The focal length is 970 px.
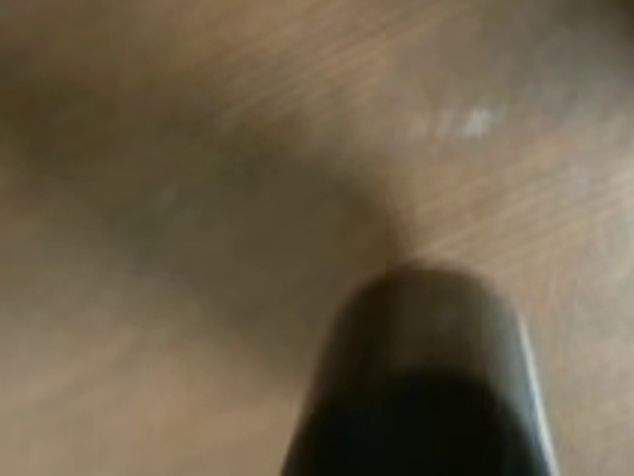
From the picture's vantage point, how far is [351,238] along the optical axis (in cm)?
17.8

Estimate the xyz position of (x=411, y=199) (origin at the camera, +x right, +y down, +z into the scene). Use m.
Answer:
(0.017, -0.007, 0.175)

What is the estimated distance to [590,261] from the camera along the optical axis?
0.586 ft

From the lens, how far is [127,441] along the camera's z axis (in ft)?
0.646

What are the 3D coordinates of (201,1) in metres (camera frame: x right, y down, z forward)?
(-0.018, -0.038, 0.164)

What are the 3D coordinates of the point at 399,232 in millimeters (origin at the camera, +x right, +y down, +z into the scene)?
(15, -1, 178)

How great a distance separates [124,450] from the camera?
0.198 m

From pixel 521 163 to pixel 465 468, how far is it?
89mm

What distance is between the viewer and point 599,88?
0.167 metres

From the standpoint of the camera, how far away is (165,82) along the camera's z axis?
0.555 ft

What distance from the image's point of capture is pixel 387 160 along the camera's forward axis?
173 millimetres

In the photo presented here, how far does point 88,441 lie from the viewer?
197mm

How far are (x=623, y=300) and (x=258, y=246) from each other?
0.070 meters

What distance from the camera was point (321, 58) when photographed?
6.57 inches

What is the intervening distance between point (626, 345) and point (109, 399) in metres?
0.102

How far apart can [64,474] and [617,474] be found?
11.5cm

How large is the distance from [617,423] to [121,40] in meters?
0.119

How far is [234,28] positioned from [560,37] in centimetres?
5.4
